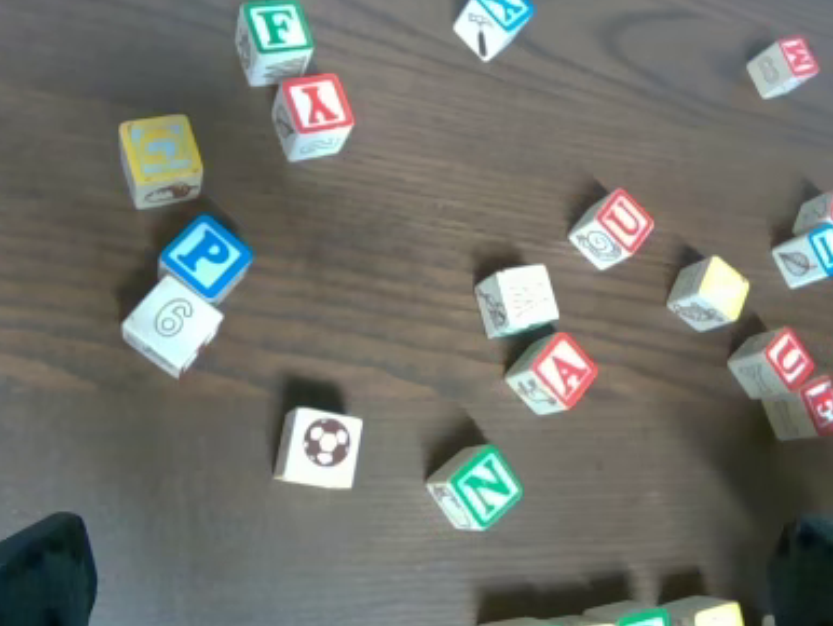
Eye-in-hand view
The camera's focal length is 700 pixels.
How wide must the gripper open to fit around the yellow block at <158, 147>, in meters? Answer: about 0.030 meters
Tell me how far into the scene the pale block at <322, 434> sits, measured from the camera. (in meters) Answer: about 0.305 meters
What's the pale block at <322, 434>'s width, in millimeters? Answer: about 33 millimeters
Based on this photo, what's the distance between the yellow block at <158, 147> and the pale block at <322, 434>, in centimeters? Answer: about 14.7 centimeters
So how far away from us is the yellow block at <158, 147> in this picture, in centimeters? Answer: about 31.1 centimeters
